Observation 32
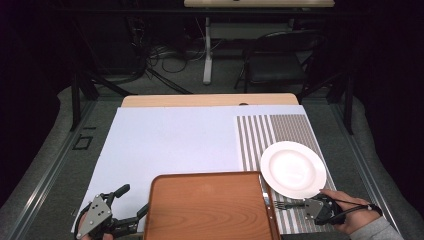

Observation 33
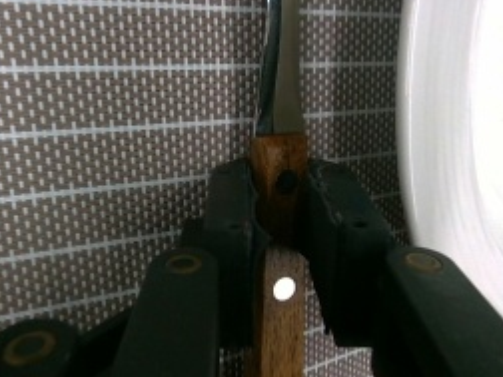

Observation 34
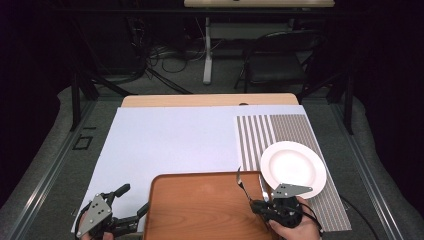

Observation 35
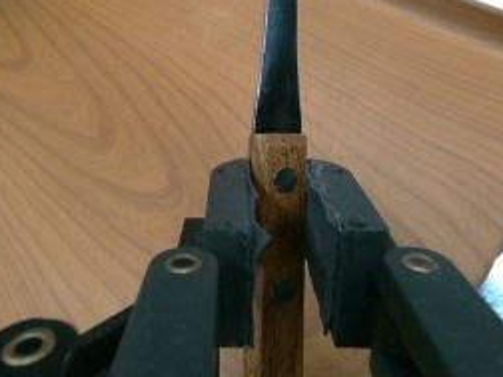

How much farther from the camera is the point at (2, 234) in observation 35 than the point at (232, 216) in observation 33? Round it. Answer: 0.11 m.
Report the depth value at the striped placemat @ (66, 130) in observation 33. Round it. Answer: About 0.09 m.
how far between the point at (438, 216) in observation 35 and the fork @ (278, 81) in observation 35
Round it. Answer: About 0.09 m.
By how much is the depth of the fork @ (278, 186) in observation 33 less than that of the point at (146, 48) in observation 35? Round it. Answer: 0.14 m.
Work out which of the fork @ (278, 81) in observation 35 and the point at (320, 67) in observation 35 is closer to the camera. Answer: The fork @ (278, 81) in observation 35.
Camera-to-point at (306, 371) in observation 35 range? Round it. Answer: About 0.14 m.
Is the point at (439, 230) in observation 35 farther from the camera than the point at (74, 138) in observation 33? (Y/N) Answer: Y.
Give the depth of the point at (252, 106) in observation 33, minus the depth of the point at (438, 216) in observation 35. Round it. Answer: -0.06 m.
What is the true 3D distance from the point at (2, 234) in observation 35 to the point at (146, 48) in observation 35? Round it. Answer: About 0.11 m.
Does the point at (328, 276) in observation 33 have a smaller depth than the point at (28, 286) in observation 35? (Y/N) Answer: Y.
